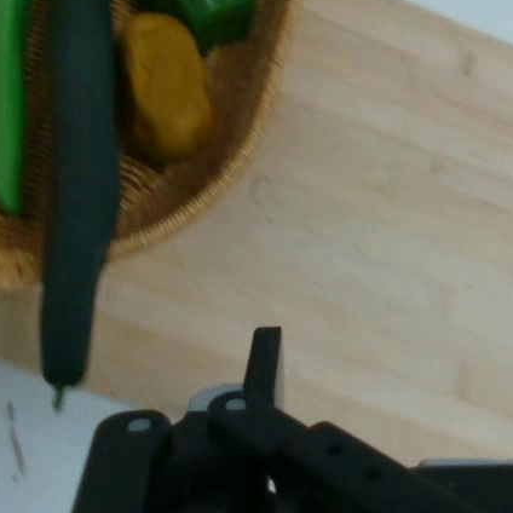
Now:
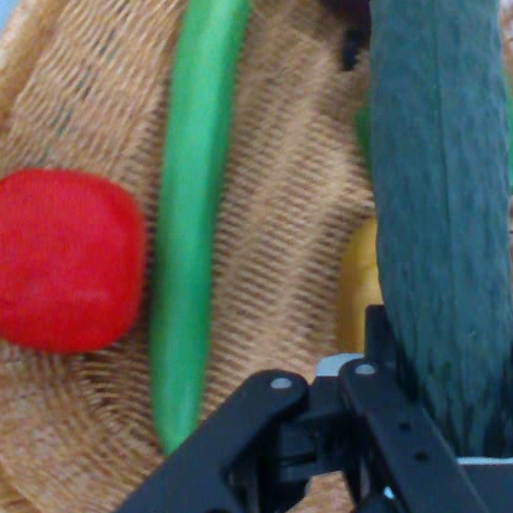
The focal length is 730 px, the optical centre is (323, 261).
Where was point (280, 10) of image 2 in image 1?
out of view
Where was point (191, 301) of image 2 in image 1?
[7, 80]
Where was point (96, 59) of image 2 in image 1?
out of view
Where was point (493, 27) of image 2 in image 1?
out of view
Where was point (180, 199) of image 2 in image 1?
out of view
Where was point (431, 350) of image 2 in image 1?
out of view
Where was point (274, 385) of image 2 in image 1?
on the gripper
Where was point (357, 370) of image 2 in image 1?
on the gripper
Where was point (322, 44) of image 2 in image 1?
out of view
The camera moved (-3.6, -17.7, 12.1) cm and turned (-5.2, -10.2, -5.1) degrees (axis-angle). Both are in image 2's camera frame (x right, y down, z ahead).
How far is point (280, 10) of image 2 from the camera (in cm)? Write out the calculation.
Same point in image 1: out of view, so can't triangulate
Depth ≈ 37.2 cm
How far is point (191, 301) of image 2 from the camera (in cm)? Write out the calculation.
Same point in image 1: (7, 80)
Lens distortion: small
With the camera's turn undone = (7, 80) rotated by (5.2, 10.2, 5.1) degrees = (164, -1)
Disparity in y = -1 − 301 = -302 px
Pixels from centre = -1 − 261 = -262 px
Depth = (focal length × move down − pixels from centre × move ahead) ÷ disparity = (730 × (-17.7) − (-262) × 12.1) ÷ (-302) = (-12921 − (-3170.2)) ÷ (-302) = -9750.8 ÷ (-302) = 32.3 cm
